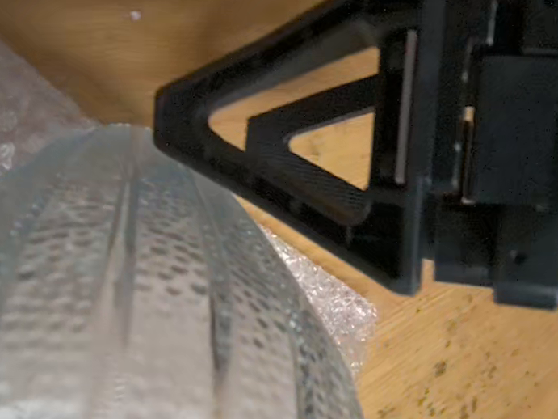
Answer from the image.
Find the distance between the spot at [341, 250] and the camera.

~119 millimetres.

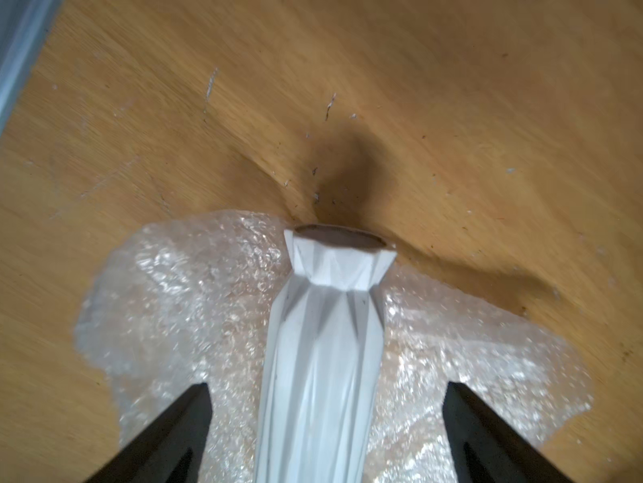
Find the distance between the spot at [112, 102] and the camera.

~185 millimetres.

